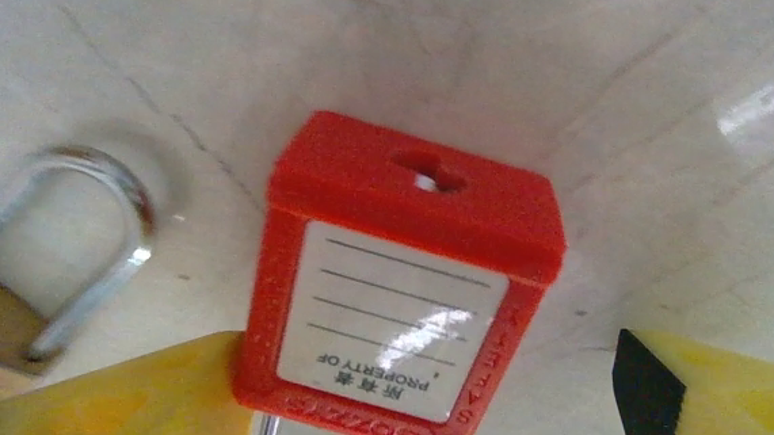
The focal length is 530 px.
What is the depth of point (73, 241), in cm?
9.8
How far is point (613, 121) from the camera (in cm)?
7.9
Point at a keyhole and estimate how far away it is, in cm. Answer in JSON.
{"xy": [441, 183], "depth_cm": 7.5}
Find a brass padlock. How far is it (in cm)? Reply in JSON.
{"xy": [34, 339], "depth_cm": 10.2}
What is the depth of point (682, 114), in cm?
7.8
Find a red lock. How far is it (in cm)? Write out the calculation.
Pixel: (411, 258)
Endpoints: (261, 252), (524, 331)
Apparent size = √((524 − 261)² + (331 − 252)²) = 275 px
Real size ≈ 3.6 cm
Depth = focal length × real size ÷ apparent size = 530 × 3.6 ÷ 275 = 6.9 cm
